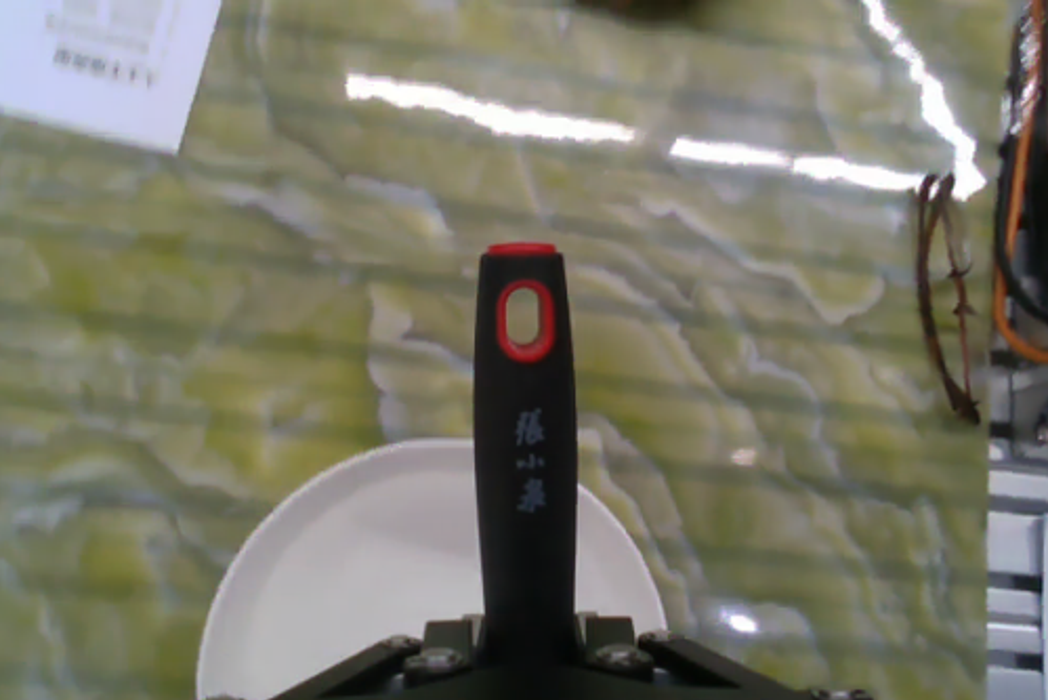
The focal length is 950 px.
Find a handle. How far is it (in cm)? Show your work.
Position in the image: (526, 371)
Edges: (475, 455), (576, 455)
Apparent span = 576 - 475 = 101 px
Actual span ~ 1.6 cm
Depth = focal length * actual span / apparent span = 950 * 1.6 / 101 = 15.0 cm
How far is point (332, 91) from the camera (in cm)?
48.2
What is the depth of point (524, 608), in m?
0.148
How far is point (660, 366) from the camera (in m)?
0.489
